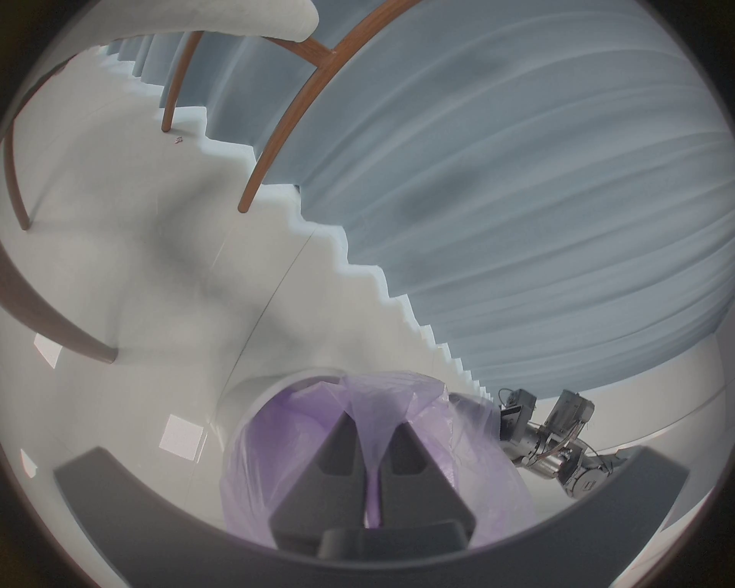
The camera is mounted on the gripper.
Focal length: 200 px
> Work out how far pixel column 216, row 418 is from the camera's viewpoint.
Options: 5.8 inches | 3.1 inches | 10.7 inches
10.7 inches
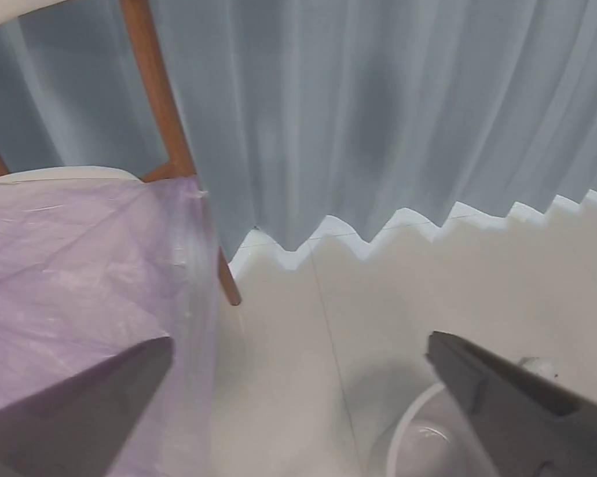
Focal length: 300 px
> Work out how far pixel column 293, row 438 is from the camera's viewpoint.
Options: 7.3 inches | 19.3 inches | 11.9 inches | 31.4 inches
19.3 inches
